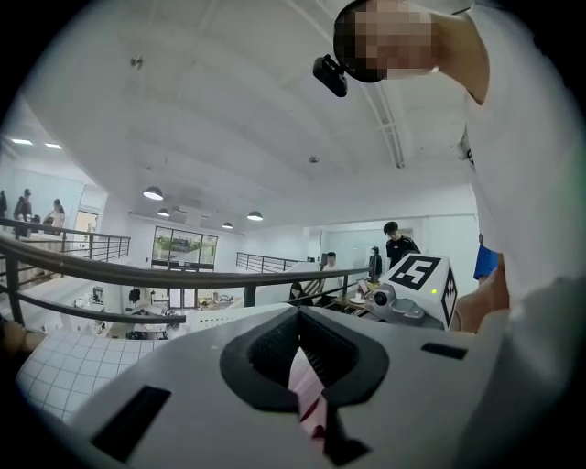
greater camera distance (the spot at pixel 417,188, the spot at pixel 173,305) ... the spot at pixel 173,305
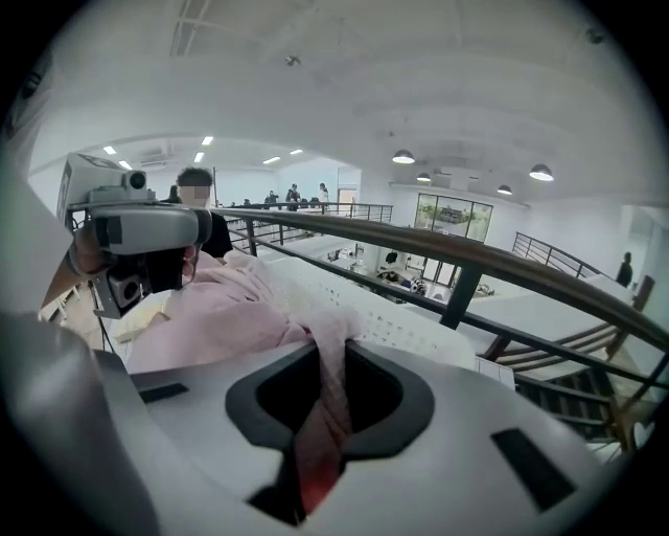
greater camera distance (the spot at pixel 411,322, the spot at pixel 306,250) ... the spot at pixel 306,250
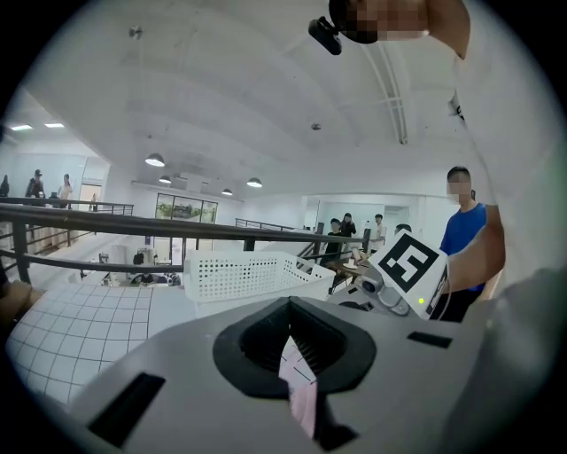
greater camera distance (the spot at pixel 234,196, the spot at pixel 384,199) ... the spot at pixel 234,196
